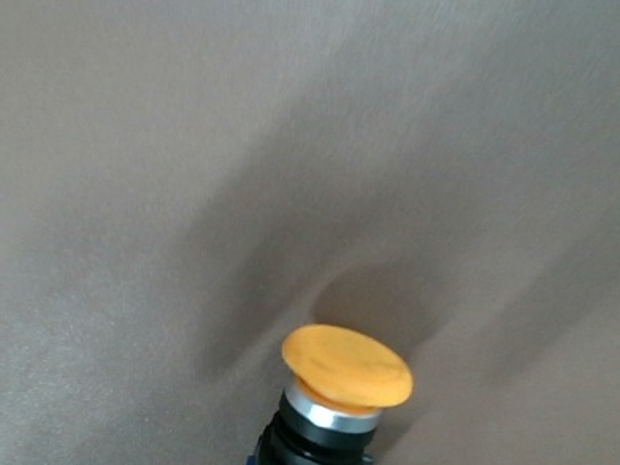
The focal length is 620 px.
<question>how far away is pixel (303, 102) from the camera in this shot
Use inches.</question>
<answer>It's roughly 7.1 inches from the lens.</answer>
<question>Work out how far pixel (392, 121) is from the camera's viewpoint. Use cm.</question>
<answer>Pixel (392, 121) sits about 18.1 centimetres away.</answer>
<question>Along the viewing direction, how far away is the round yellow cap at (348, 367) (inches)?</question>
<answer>Close to 6.6 inches.</answer>
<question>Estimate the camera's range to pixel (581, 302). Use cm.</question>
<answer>19.0 centimetres or so.</answer>
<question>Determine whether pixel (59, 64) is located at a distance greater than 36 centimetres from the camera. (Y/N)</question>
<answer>N.</answer>
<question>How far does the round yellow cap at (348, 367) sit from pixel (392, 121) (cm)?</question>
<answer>That's roughly 7.1 centimetres.</answer>
